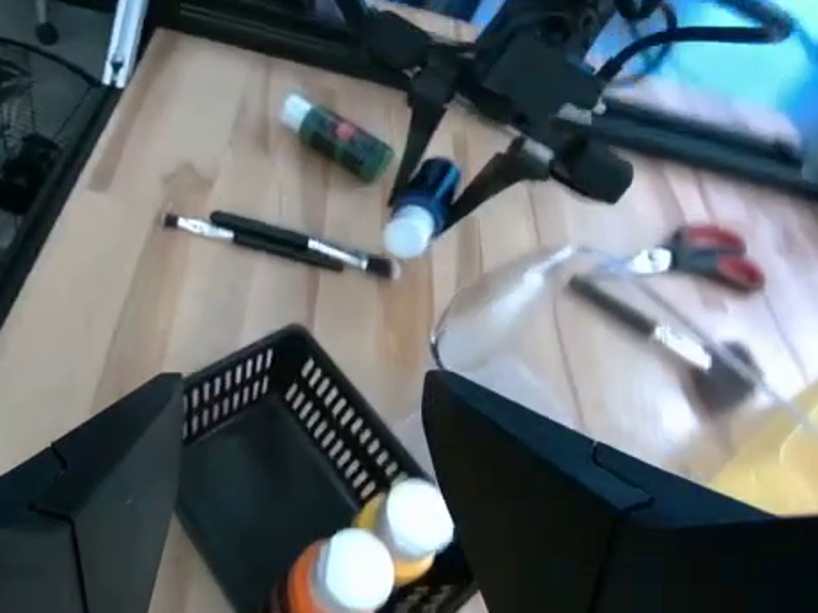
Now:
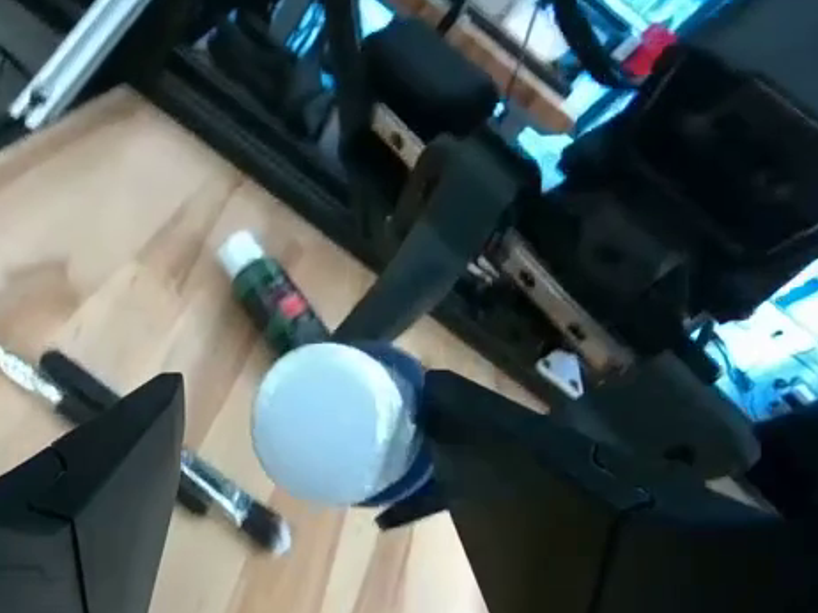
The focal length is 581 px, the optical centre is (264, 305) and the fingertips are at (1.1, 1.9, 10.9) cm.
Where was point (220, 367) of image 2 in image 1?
[314, 188]
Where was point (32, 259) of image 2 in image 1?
[172, 167]
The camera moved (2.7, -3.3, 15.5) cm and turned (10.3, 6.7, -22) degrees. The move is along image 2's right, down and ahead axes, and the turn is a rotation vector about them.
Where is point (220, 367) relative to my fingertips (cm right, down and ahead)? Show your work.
In image 1: (314, 188)
Lens distortion: small
Without the rotation = (314, 188) rotated by (-10.3, -6.7, 22) degrees = (267, 306)
Parallax in y = 306 - 367 = -61 px
Pixels from centre = 306 - 305 = 1 px
Depth = (focal length * move down - pixels from centre * move ahead) / parallax = (581 * (-3.3) - 1 * 15.5) / (-61) = (-1917.3 - 15.5) / (-61) = -1932.8 / (-61) = 31.7 cm
Right of the camera = (x - centre x) * depth / focal length = (220 - 264) * 31.7 / 581 = -2.4 cm
Down from the camera = (y - centre y) * depth / focal length = (367 - 305) * 31.7 / 581 = 3.4 cm
Offset = (right, down, depth) - fingertips = (-2.4, 3.4, 31.7) - (1.1, 1.9, 10.9) = (-3.5, 1.5, 20.8) cm
Between the fingers? no
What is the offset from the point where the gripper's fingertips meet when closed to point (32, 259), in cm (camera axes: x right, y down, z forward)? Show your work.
In image 1: (172, 167)
Lens distortion: small
Without the rotation = (172, 167) rotated by (-10.3, -6.7, 22) degrees = (145, 233)
Parallax in x = 145 - 32 = 113 px
Pixels from centre = 145 - 264 = -119 px
Depth = (focal length * move right - pixels from centre * move ahead) / parallax = (581 * 2.7 - (-119) * 15.5) / 113 = (1568.7 - (-1844.5)) / 113 = 3413.2 / 113 = 30.2 cm
Right of the camera = (x - centre x) * depth / focal length = (32 - 264) * 30.2 / 581 = -12.1 cm
Down from the camera = (y - centre y) * depth / focal length = (259 - 305) * 30.2 / 581 = -2.4 cm
Offset = (right, down, depth) - fingertips = (-12.1, -2.4, 30.2) - (1.1, 1.9, 10.9) = (-13.2, -4.3, 19.3) cm
Between the fingers? no
